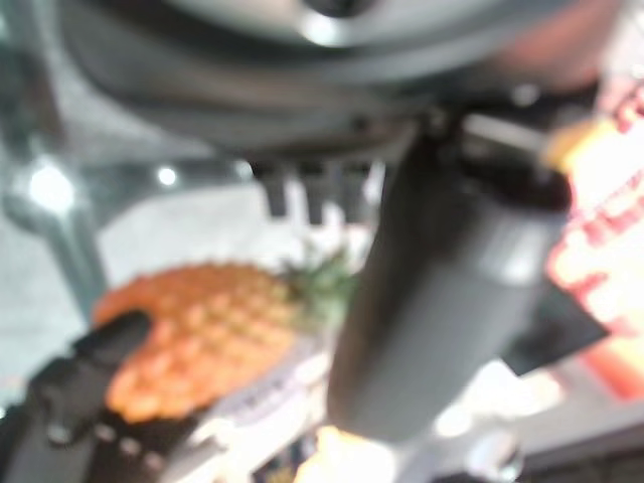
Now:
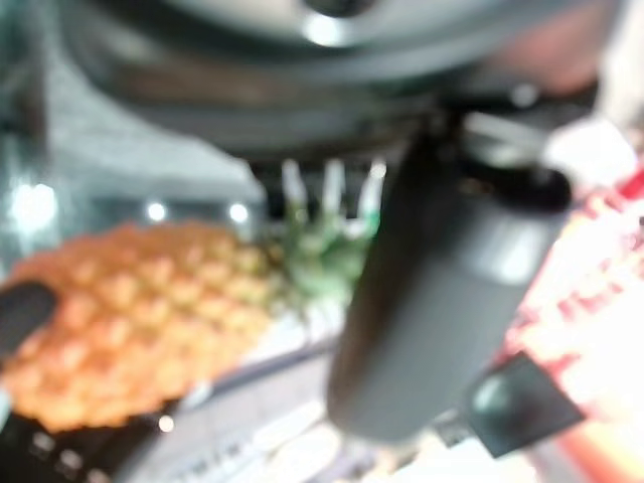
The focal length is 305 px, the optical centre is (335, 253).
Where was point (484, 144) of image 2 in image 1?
moved
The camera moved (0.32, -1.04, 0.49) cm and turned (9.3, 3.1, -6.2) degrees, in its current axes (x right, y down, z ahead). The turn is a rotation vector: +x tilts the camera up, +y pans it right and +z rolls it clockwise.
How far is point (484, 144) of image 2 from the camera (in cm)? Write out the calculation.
Same point in image 1: it moved, so can't triangulate
Depth ~ 7.9 cm
